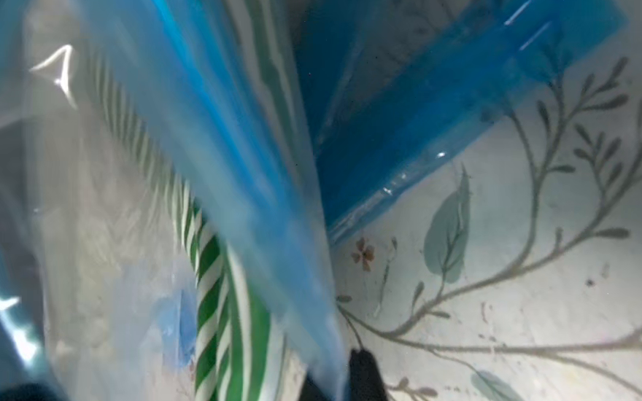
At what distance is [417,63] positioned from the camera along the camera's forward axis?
5.66 inches

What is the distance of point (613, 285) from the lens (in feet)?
0.367

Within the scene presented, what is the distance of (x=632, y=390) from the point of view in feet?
0.371

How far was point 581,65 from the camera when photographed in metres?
0.107

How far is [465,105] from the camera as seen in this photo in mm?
133

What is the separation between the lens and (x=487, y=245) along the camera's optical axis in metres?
0.136

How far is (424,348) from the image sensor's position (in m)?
0.160

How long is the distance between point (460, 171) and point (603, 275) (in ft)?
0.140

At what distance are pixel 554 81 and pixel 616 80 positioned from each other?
1.4 cm

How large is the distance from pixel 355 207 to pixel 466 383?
0.060 metres

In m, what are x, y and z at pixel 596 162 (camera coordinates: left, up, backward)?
(-0.063, 0.008, -0.109)

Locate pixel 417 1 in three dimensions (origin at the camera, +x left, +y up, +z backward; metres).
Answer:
(-0.029, 0.057, -0.140)

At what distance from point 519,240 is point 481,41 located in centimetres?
5.0

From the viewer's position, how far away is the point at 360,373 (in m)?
0.092

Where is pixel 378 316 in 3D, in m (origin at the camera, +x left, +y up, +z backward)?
(-0.020, -0.034, -0.174)

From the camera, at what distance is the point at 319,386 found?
0.292ft
